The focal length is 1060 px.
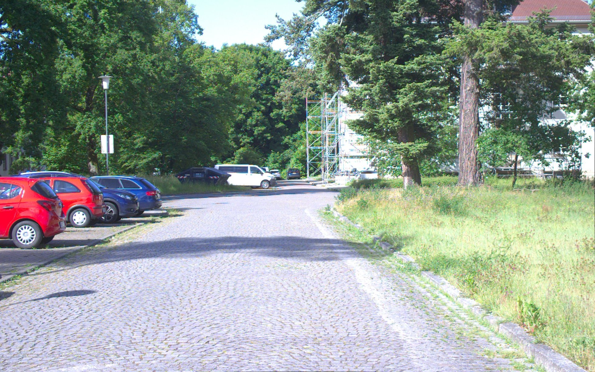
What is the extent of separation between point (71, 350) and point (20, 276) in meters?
7.25

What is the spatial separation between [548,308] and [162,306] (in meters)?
4.27

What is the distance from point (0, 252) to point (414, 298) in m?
10.9

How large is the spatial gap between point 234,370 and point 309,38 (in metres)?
41.0

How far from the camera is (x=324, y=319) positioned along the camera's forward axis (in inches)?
430

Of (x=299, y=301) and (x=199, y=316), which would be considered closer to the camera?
(x=199, y=316)

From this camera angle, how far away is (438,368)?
850 cm

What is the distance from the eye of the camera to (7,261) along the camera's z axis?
63.0ft

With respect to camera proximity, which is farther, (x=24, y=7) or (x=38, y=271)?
(x=24, y=7)

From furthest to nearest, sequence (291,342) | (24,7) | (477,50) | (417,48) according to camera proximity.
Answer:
(24,7) → (417,48) → (477,50) → (291,342)

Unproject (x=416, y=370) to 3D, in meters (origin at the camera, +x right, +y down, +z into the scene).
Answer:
(0.95, 1.48, 8.38)

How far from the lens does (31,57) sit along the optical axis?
51.4 m

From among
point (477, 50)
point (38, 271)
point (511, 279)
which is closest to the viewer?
point (511, 279)

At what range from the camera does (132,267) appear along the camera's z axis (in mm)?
16881

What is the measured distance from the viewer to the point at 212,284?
1408 cm

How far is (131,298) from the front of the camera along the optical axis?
41.8 feet

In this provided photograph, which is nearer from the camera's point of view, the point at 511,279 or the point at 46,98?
the point at 511,279

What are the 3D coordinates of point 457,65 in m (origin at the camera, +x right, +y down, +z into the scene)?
(7.40, -5.27, 48.43)

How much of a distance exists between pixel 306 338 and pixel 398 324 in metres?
1.44

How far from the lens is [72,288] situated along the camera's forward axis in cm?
1406

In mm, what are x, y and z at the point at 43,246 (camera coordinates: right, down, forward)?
(-5225, 1332, 21987)

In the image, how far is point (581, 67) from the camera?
43.5 m

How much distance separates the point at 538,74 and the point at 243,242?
77.2 feet
